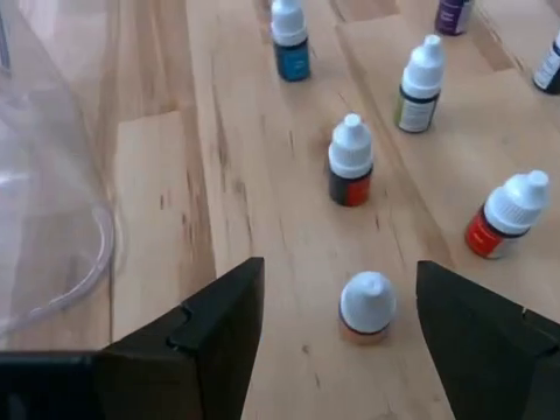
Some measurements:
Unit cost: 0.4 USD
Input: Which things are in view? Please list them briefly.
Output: Small bottles, wooden surface, clear object, gripper fingers
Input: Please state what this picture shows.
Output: The picture shows a dark two-fingered gripper positioned around a small white-capped bottle on a wooden surface, with other small bottles and a clear plastic object nearby.
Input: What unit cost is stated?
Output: The stated unit cost is 0.4 USD.
Input: What's the left-right separation from the fingertips to the small white-capped bottle near <368, 306>, in m? Answer in JSON. Count right as positive.
Output: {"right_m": 0.006}
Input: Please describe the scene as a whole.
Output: Several small bottles, most of them with visible white caps, are spread across a light wooden surface. Two dark gripper fingers extend from the bottom of the view, with one bottle standing between them. A clear, transparent object with a curved rim is at the left.
